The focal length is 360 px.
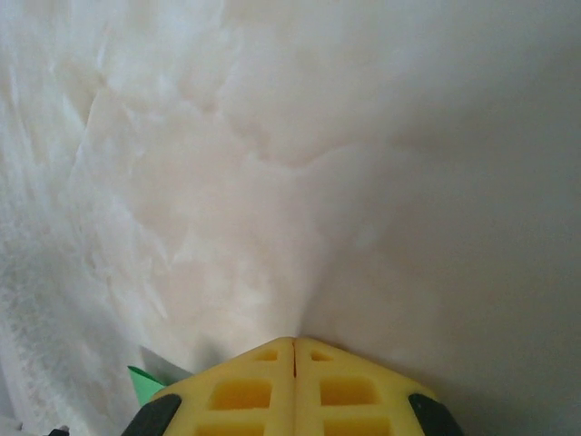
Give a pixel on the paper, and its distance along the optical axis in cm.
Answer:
[145, 383], 15.4 cm

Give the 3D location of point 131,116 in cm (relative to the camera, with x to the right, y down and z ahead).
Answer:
(-5.8, -3.8, 12.8)

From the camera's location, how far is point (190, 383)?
0.068 m

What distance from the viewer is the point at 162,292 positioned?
0.141 m

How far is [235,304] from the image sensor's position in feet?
0.359

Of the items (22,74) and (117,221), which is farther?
(22,74)

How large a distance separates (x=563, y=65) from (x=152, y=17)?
10.7 cm

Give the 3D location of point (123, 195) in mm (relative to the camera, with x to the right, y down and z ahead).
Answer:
(-69, -11, 146)

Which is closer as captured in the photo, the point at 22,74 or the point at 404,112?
the point at 404,112

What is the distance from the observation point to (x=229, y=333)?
0.115m

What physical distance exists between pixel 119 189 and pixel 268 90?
0.306ft

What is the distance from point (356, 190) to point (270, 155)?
0.025 m

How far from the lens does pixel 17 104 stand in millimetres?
218

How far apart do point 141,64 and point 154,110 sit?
1.6 centimetres

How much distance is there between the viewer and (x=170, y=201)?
12.2cm

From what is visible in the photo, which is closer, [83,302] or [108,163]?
[108,163]

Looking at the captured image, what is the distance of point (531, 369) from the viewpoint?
0.191ft

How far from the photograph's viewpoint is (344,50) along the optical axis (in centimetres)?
6.8
